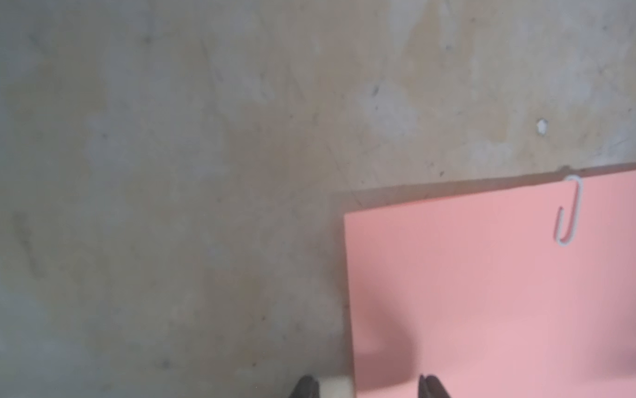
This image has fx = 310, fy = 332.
Operator: Depth of pixel (513, 207) from the viewer?
Robot: 0.09m
Operator: Pixel (606, 237) — depth?
Robot: 0.09m
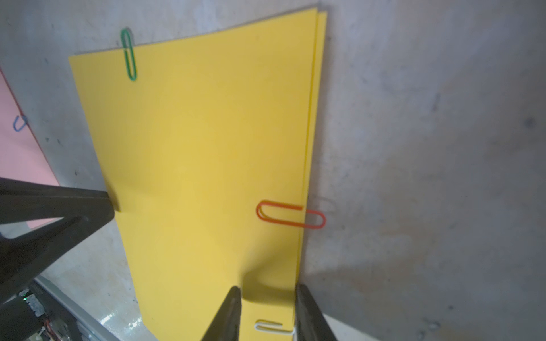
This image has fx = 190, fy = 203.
Operator: Depth of pixel (298, 202) from the viewer?
Robot: 0.08m
Operator: Pixel (426, 302) — depth?
Robot: 0.07m
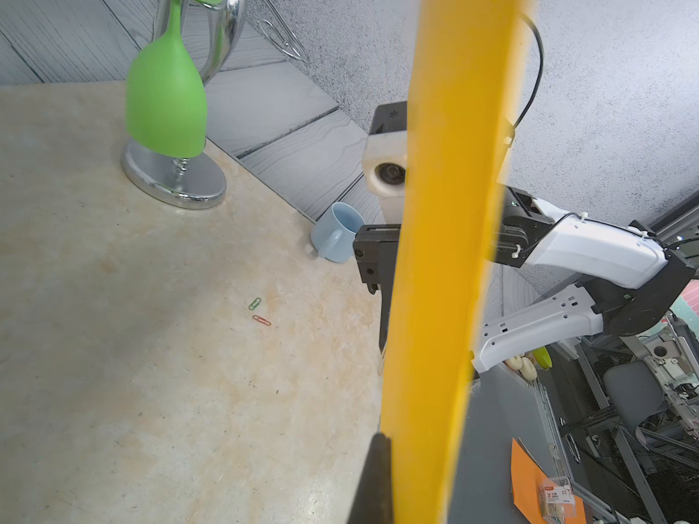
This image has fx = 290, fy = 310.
Operator: Depth of pixel (523, 255) from the viewer?
Robot: 0.30m
Operator: Pixel (75, 357) — depth?
Robot: 0.32m
